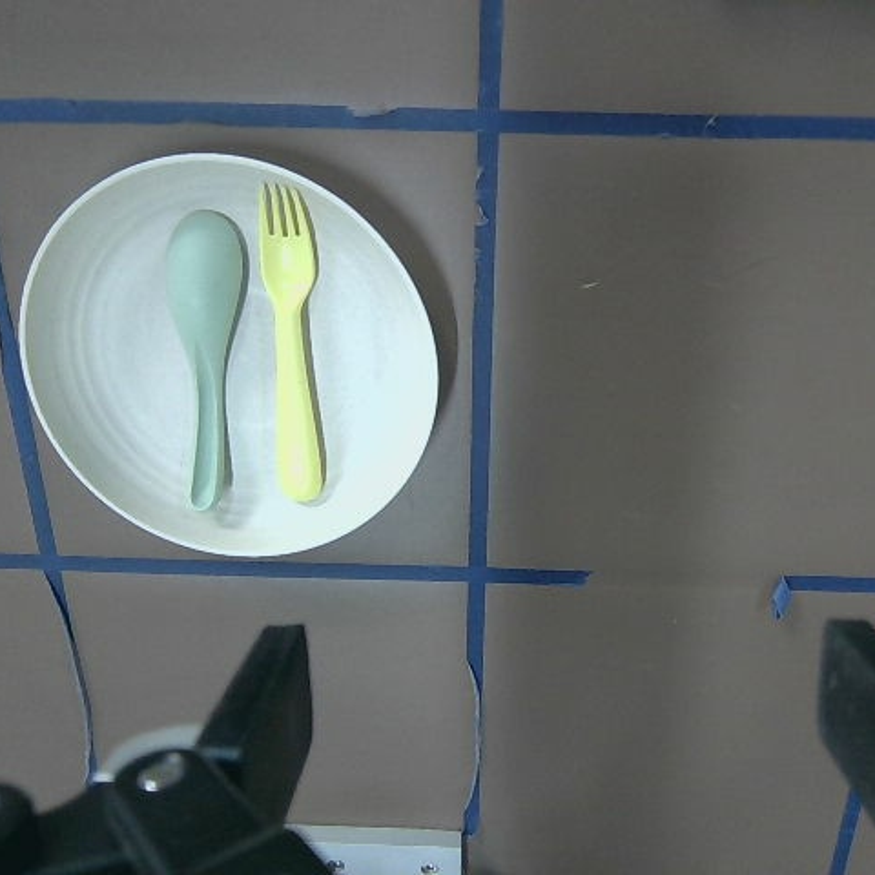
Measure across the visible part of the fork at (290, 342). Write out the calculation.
Actual size: about 15.5 cm
Opposite edges: (286, 186), (294, 497)
Size in the image = sqrt((294 - 286)^2 + (497 - 186)^2) = 311 px
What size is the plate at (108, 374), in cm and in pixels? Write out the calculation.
Actual size: about 19.7 cm
Opposite edges: (74, 202), (380, 507)
Size in the image = sqrt((380 - 74)^2 + (507 - 202)^2) = 432 px
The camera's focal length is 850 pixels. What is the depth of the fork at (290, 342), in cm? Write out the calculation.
Depth = focal length * actual size / size in the image = 850 * 15.5 / 311 = 42.4 cm
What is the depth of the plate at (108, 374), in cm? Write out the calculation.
Depth = focal length * actual size / size in the image = 850 * 19.7 / 432 = 38.8 cm
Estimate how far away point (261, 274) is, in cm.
40.7
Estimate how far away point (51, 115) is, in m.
0.387
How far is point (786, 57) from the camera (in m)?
0.371
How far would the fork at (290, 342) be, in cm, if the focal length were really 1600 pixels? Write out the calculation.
Depth = focal length * actual size / size in the image = 1600 * 15.5 / 311 = 79.7 cm
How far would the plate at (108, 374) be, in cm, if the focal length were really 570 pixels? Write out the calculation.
Depth = focal length * actual size / size in the image = 570 * 19.7 / 432 = 26.0 cm
